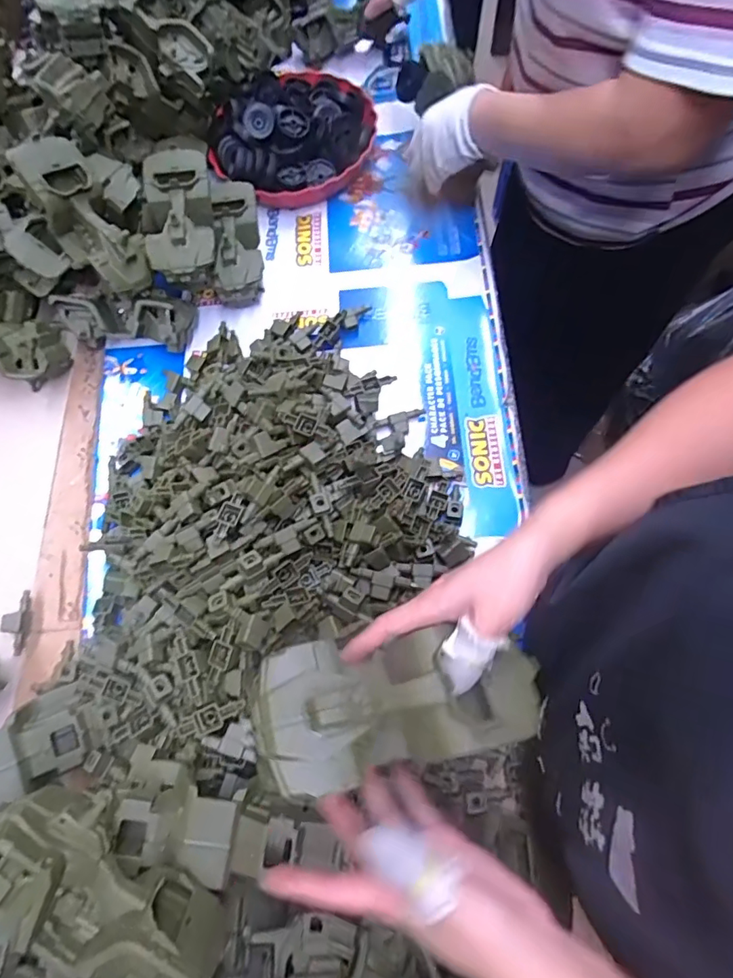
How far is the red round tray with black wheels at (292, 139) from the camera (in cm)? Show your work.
Endpoints: (208, 138), (375, 138)
Physical size ≈ 24.1 cm
Apparent size = 375 - 208 = 167 px
Focal length ≈ 510 px
Distance = focal length × physical size / apparent size = 510 × 24.1 / 167 = 73.6 cm
